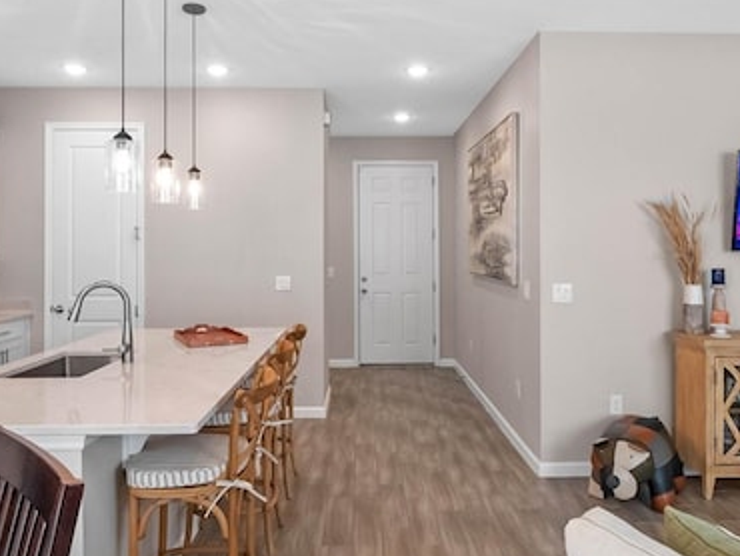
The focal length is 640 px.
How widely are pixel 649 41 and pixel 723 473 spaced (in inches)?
98.9

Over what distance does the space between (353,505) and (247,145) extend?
9.48 feet

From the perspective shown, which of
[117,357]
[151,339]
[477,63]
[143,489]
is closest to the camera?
[143,489]

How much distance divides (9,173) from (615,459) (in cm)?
479

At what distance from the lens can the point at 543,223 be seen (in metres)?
3.82

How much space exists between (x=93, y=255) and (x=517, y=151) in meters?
3.36

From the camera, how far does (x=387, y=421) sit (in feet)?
17.0

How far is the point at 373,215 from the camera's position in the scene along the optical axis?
7.30 metres

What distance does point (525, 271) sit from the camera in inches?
166

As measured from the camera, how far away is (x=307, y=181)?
16.6 ft

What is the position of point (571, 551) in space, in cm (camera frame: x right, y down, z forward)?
(38, 52, 126)

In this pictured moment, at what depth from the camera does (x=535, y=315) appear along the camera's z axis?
4.00 meters

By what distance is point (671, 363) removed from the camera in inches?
153

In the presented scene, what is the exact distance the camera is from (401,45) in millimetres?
3993

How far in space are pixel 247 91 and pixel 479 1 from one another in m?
2.35

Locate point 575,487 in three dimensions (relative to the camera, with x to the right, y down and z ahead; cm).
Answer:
(118, 119, 377)

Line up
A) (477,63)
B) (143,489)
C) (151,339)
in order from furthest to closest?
(477,63), (151,339), (143,489)

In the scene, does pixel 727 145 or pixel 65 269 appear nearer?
pixel 727 145

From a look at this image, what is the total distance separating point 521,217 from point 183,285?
8.82 ft

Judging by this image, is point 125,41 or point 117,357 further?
point 125,41

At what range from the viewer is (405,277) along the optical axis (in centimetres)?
735

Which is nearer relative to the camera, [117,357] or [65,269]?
[117,357]

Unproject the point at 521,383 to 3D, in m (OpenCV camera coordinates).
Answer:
(1.02, 0.70, 4.36)
